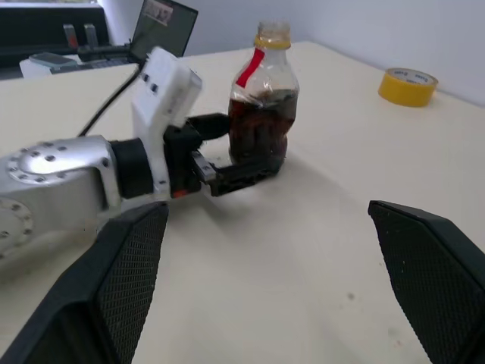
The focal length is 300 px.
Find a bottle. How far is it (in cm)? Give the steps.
Pixel: (265, 90)
Endpoints: (255, 159), (274, 22)
Size in the image = sqrt((274 - 255)**2 + (159 - 22)**2) = 138 px
Actual size ~ 11.6 cm
Depth = focal length * actual size / size in the image = 300 * 11.6 / 138 = 25.2 cm
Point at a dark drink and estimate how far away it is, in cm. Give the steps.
Pixel: (261, 123)
Endpoints: (263, 92), (263, 158)
Size in the image = 158 - 92 = 66 px
Actual size ~ 6.0 cm
Depth = focal length * actual size / size in the image = 300 * 6.0 / 66 = 27.3 cm
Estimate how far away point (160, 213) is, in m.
0.09
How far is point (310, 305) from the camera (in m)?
0.22
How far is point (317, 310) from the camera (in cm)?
21.7
